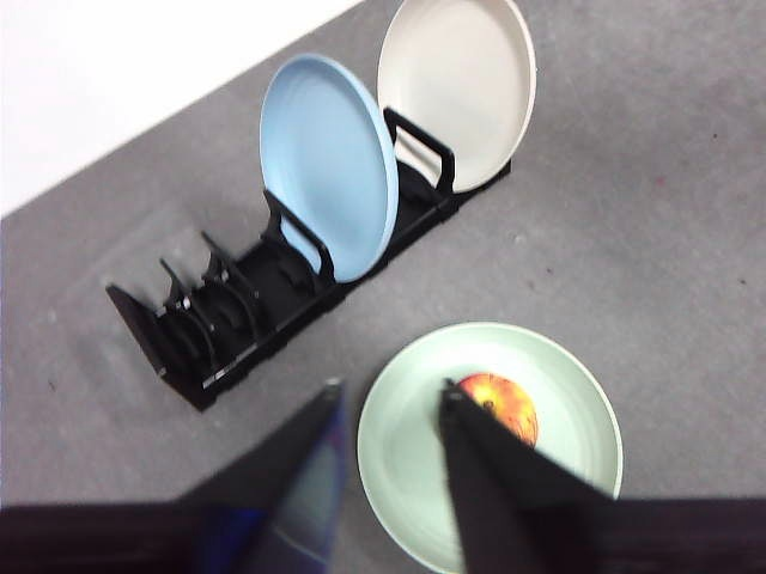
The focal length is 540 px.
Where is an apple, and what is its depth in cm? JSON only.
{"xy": [505, 403], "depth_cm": 40.9}
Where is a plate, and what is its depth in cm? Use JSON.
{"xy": [563, 383], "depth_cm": 44.9}
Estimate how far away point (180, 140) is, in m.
0.721
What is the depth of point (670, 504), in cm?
5.7
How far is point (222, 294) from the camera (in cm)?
54.3
